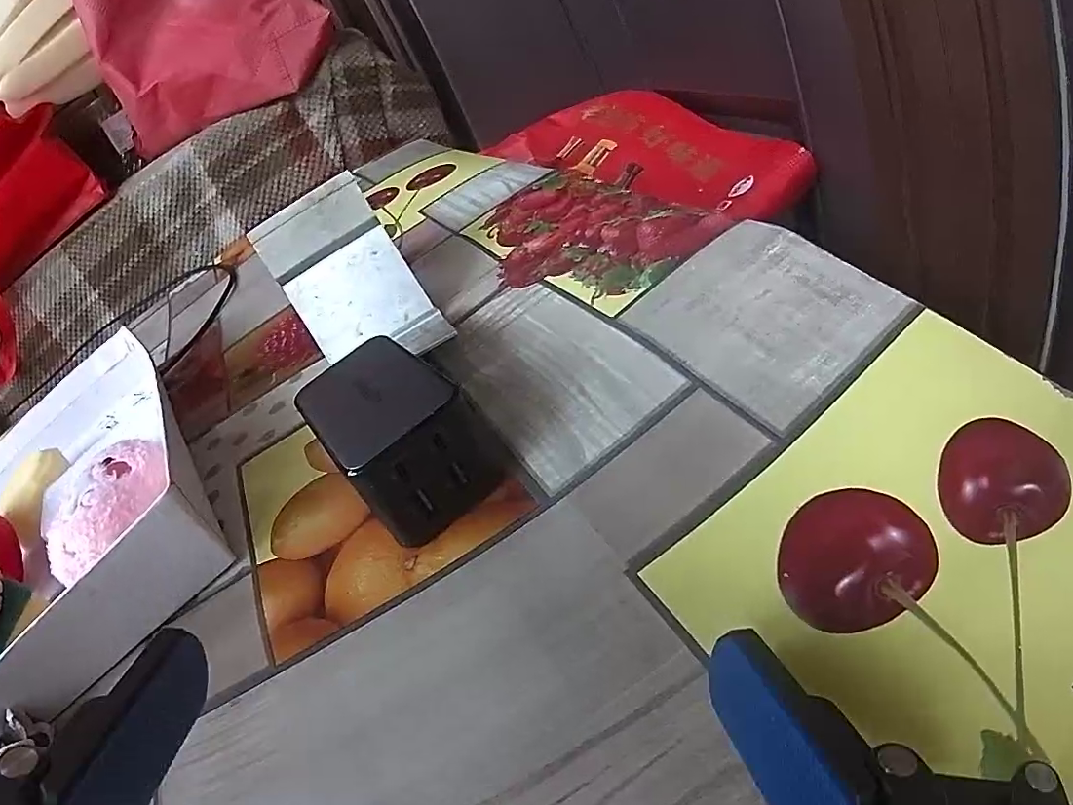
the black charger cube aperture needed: 40 mm
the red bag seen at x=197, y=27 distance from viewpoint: 467 mm
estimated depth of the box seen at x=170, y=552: 196 mm
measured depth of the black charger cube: 167 mm
